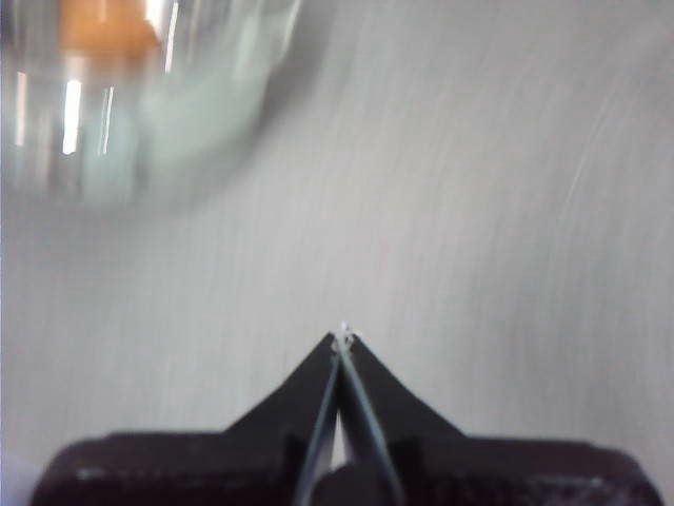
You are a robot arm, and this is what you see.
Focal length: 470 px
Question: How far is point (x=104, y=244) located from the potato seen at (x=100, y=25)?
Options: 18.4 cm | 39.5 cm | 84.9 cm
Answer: 18.4 cm

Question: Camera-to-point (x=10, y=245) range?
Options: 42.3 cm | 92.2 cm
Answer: 42.3 cm

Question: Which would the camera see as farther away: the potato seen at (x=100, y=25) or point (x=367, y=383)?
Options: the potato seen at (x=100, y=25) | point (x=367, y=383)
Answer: the potato seen at (x=100, y=25)

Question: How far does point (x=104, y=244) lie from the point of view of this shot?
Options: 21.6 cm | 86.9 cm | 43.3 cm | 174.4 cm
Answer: 43.3 cm

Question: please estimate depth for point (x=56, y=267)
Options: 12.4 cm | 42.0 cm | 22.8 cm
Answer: 42.0 cm

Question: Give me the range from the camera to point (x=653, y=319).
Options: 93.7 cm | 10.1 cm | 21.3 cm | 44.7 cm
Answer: 44.7 cm

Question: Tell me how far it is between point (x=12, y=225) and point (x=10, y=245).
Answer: 2.0 cm

